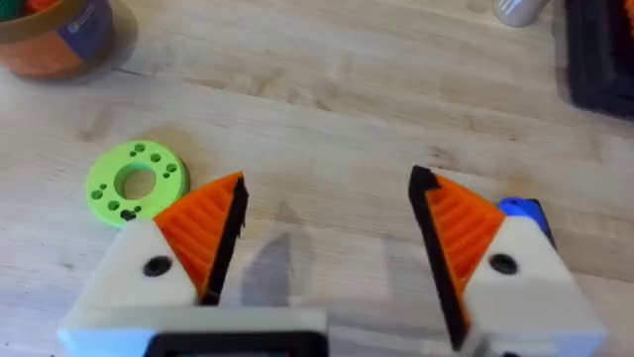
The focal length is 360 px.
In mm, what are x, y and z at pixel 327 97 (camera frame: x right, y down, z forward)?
(8, -92, 439)

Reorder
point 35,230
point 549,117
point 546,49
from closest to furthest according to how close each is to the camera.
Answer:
point 35,230 → point 549,117 → point 546,49

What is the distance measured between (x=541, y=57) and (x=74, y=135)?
59.8 cm

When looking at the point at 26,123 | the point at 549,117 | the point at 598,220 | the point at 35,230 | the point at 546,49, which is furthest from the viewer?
the point at 546,49

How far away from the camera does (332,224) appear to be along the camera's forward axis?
37.9cm

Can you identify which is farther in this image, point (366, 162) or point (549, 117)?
point (549, 117)

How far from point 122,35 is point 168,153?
0.599 feet

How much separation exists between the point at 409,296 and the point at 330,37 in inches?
13.04

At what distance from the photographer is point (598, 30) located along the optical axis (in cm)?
45.6

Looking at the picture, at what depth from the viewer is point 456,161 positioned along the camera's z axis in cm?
42.8

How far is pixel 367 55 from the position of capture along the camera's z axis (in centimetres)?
47.3

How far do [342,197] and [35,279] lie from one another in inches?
11.56

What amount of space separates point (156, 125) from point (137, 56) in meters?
0.098

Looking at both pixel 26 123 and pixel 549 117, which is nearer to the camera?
pixel 26 123

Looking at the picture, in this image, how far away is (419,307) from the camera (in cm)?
35.8

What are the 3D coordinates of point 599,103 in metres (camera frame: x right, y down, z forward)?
(0.337, -0.085, 0.437)

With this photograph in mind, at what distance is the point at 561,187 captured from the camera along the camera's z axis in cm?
43.3

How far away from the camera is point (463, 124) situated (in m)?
0.450

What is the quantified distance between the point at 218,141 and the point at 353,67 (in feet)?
0.635

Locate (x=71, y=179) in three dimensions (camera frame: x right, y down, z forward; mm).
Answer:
(-247, 6, 359)

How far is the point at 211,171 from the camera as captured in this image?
38.3cm

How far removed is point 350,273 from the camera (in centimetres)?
36.3

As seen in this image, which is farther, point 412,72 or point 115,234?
point 412,72
